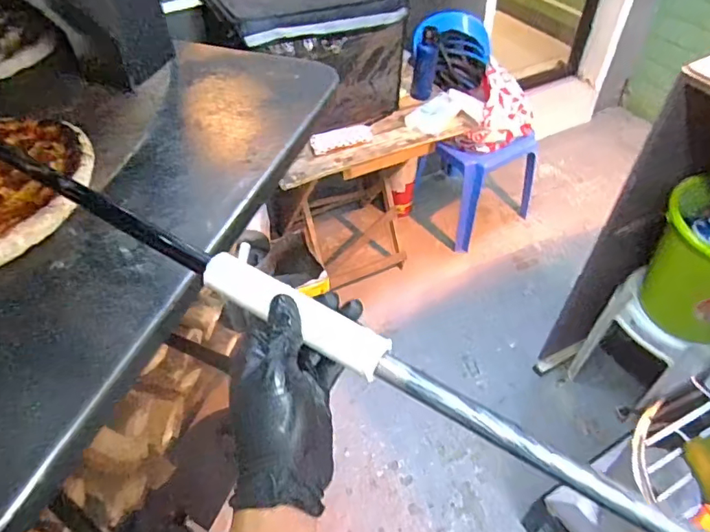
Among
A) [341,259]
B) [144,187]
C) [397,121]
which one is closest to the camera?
[144,187]

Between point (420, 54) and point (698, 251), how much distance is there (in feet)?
3.302

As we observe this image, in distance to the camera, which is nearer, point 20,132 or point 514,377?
point 20,132

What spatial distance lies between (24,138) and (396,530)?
131.5cm

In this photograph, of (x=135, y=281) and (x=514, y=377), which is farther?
(x=514, y=377)

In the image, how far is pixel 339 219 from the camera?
224.4cm

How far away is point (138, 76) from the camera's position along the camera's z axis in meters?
0.823

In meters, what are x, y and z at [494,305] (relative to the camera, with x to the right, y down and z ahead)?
(0.528, 0.151, 1.924)

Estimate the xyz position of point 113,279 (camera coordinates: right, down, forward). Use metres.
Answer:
(-0.263, 0.014, 0.554)

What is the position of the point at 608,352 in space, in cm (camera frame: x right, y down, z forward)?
(86.2, 29.4, 173.0)

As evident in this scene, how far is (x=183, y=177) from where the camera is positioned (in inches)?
26.66

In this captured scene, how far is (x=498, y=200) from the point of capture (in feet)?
7.348

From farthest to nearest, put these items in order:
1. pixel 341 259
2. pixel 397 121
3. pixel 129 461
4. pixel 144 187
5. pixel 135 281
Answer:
pixel 341 259 → pixel 397 121 → pixel 129 461 → pixel 144 187 → pixel 135 281

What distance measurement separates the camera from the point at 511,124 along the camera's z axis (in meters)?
1.909

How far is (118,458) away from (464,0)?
1909 mm

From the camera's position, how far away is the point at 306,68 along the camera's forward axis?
83.6 cm

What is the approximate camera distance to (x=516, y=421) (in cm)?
168.9

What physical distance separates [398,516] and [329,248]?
3.785 feet

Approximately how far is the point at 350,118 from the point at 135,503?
116.9 cm

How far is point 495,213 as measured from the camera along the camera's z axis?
88.33 inches

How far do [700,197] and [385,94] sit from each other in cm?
90.5

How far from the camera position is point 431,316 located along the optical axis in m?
1.868

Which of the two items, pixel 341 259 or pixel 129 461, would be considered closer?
pixel 129 461
